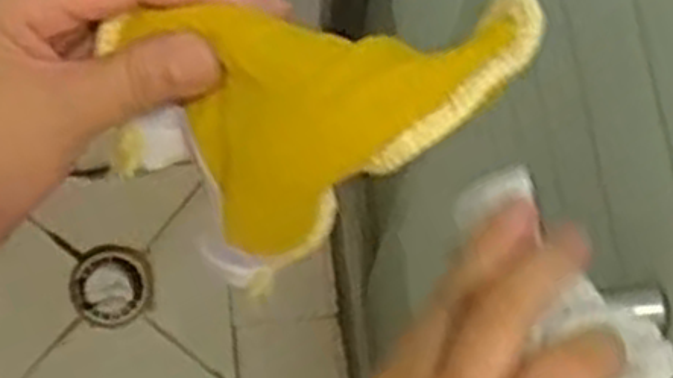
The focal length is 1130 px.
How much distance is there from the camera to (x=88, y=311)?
134.4 cm

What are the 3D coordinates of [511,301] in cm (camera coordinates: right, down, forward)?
(5.6, 3.6, 37.0)

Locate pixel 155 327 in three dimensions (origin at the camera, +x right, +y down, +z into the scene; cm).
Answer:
(-21.7, 16.6, 134.4)

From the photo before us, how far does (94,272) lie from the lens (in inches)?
53.24

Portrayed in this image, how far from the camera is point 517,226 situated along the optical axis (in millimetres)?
385

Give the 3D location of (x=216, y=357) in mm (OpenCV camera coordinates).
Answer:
(-142, 199, 1327)

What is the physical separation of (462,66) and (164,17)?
9.8cm

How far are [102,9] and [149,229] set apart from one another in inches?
41.22

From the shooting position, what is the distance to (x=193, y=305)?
4.413 ft

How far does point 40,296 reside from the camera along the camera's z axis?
1336mm

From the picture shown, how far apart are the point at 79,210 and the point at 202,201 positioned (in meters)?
0.150

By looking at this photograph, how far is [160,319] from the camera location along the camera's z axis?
1349mm

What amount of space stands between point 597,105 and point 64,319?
996 mm

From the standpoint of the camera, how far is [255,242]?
324mm

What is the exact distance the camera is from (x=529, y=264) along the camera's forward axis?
37.6 centimetres

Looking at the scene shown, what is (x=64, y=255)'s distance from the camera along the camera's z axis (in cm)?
135.1
